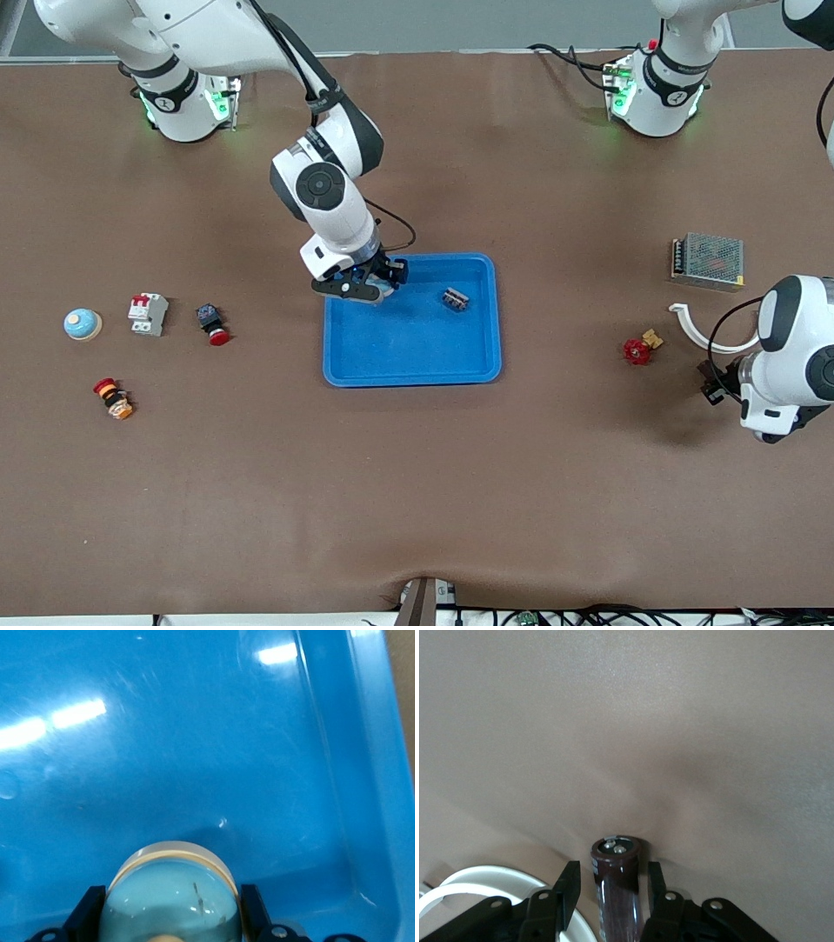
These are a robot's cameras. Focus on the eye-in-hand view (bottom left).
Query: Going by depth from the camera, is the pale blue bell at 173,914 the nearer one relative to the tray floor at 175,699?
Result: yep
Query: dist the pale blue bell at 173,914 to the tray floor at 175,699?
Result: approximately 10.0 centimeters
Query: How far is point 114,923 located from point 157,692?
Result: approximately 10.7 centimeters
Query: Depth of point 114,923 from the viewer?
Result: approximately 12.1 centimeters
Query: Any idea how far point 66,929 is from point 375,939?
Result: approximately 13.5 centimeters
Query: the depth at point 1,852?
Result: approximately 19.2 centimeters
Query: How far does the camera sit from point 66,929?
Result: approximately 11.6 centimeters
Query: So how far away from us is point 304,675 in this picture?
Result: approximately 15.6 centimeters
